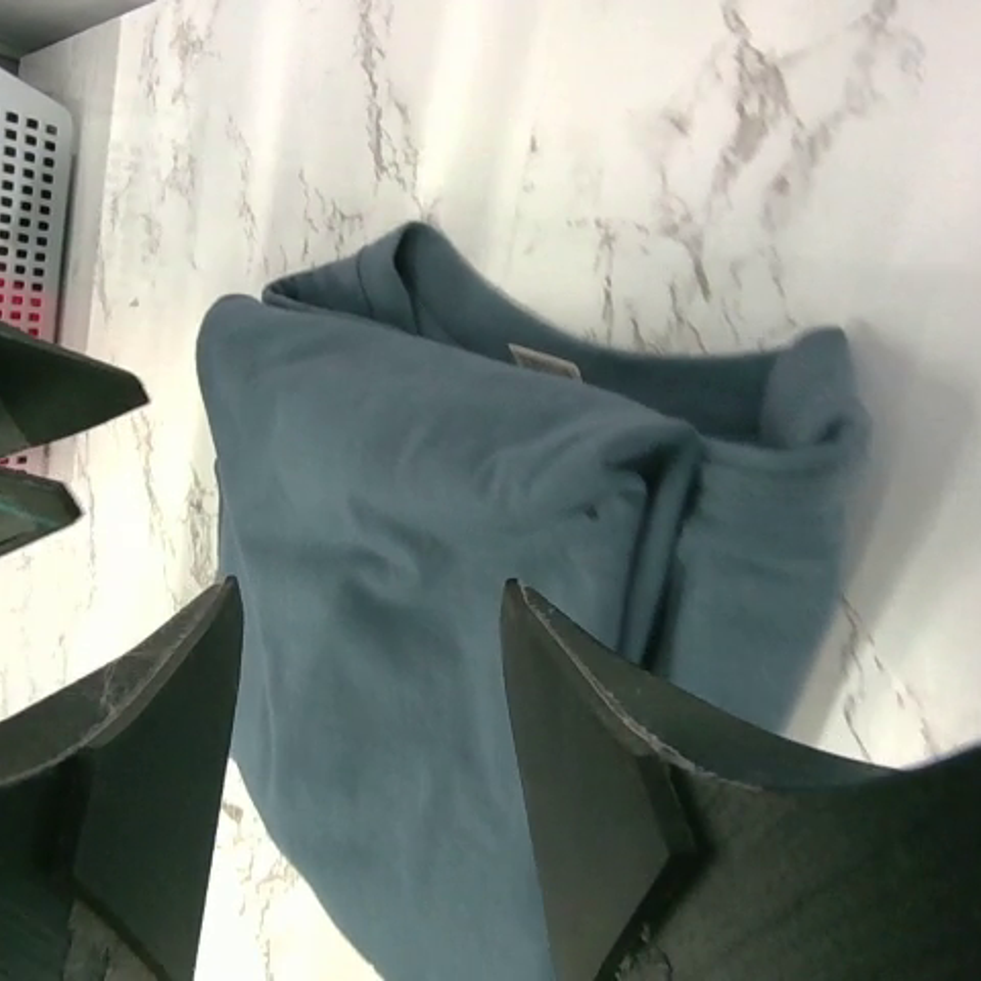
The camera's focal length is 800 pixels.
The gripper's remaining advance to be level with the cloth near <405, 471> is 0.058 metres.
